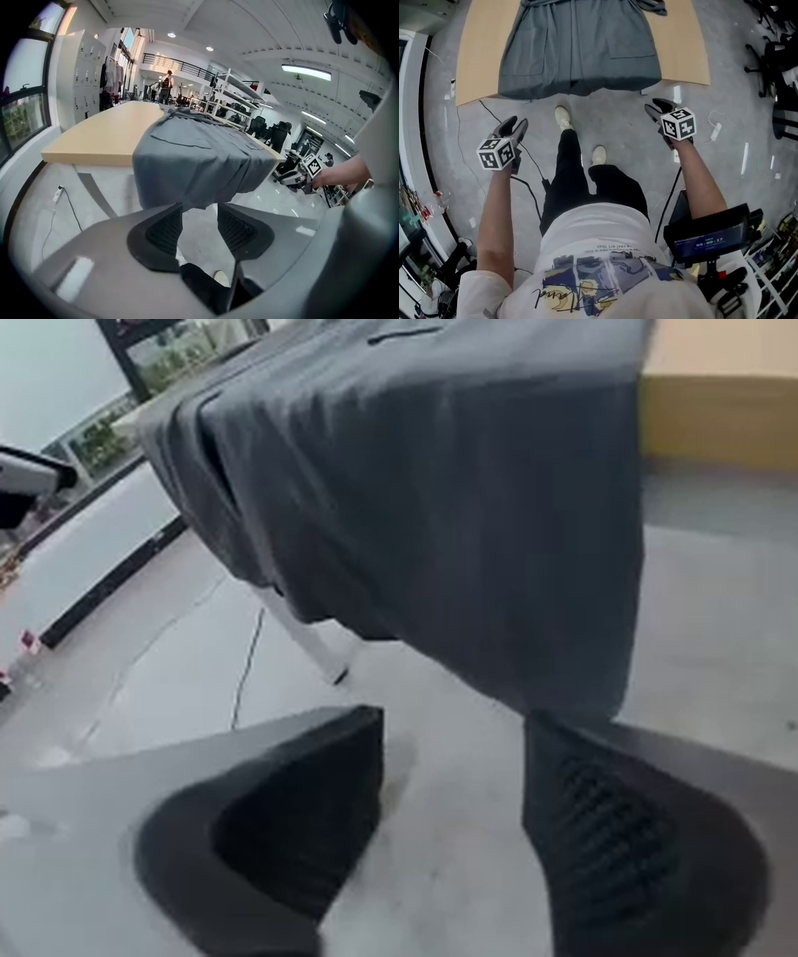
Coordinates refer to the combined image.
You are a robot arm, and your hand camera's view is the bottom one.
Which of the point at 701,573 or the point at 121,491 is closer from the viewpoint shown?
the point at 701,573

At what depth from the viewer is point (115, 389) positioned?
178.0cm

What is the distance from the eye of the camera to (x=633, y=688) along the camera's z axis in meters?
0.797

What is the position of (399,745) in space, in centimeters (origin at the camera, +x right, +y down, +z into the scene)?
(-0.2, 24.8, 98.0)

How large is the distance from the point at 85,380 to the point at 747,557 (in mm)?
2960

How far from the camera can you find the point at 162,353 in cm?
187.9

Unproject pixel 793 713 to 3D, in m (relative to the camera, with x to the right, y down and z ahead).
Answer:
(0.734, 0.201, 0.607)

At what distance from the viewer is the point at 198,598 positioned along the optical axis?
1.673 metres

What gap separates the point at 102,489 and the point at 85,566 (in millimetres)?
447

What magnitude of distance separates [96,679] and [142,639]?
261 mm

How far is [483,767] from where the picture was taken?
85.9 centimetres

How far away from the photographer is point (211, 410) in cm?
24.0

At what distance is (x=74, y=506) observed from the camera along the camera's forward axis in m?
1.889

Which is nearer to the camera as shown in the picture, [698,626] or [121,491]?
[698,626]

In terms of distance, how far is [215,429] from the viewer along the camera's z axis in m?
0.245

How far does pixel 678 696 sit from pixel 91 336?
2895 mm

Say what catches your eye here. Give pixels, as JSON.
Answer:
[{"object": "hem", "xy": [559, 690]}]
